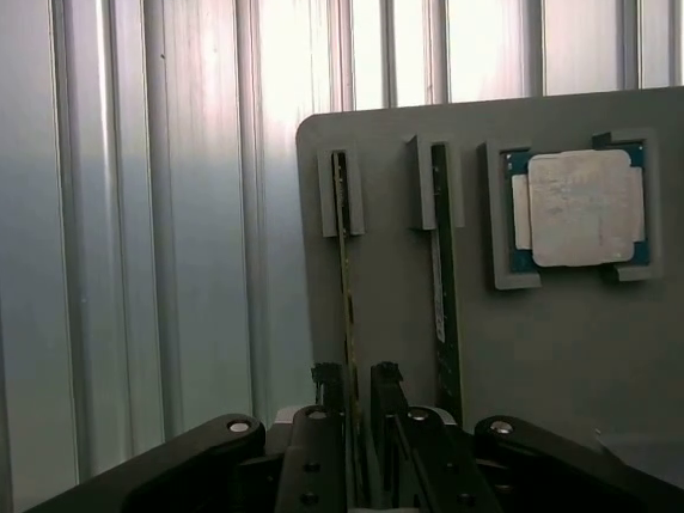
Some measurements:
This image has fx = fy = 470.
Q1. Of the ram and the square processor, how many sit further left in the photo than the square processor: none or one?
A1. one

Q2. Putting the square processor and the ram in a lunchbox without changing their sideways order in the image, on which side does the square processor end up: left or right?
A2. right

